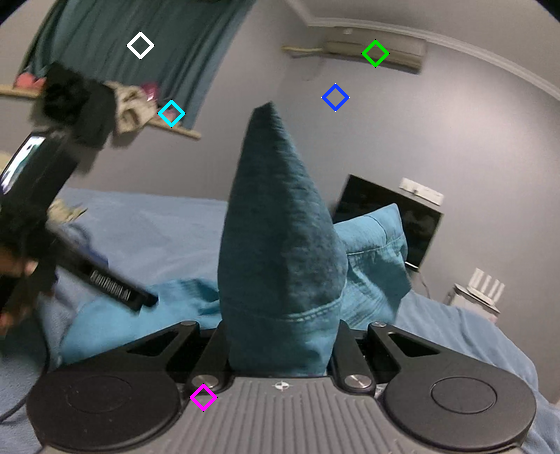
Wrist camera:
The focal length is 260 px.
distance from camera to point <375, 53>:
1.77 m
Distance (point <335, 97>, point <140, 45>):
1.71 m
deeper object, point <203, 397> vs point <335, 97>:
point <335, 97>
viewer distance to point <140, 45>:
1.31 m
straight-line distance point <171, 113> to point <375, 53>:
1.88 m
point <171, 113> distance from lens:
1.74 m
